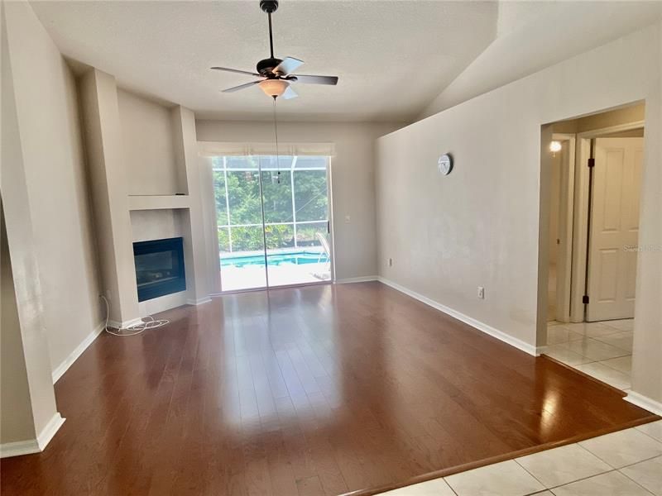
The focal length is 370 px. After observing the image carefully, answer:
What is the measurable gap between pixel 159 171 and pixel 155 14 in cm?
226

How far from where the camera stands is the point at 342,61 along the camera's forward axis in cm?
414

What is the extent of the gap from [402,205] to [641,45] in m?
3.40

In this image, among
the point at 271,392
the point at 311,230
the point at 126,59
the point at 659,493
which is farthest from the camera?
the point at 311,230

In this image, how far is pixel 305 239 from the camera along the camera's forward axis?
6.33 m

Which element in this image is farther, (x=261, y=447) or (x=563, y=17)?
(x=563, y=17)

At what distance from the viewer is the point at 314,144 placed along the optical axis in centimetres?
597

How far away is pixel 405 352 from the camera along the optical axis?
136 inches

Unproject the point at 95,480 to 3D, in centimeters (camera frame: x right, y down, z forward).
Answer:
(-122, 120, 192)

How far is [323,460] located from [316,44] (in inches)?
143

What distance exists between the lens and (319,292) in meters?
5.89

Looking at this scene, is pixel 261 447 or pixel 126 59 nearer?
pixel 261 447

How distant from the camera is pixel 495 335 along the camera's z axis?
12.3 feet

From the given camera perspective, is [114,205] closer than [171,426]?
No

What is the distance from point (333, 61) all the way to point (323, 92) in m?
0.81

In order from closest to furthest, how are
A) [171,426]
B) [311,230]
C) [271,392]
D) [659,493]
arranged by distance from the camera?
[659,493] < [171,426] < [271,392] < [311,230]

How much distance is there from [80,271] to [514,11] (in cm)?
492

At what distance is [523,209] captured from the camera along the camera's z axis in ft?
10.8

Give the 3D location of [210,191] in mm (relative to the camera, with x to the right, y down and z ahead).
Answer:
(-1835, -864, 5676)

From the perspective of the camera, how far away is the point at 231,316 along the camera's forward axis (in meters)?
4.77

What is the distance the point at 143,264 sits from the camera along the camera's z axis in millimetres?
4863

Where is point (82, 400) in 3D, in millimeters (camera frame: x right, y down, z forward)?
(-1834, 1126, 2748)

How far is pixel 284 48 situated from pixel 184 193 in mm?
2529
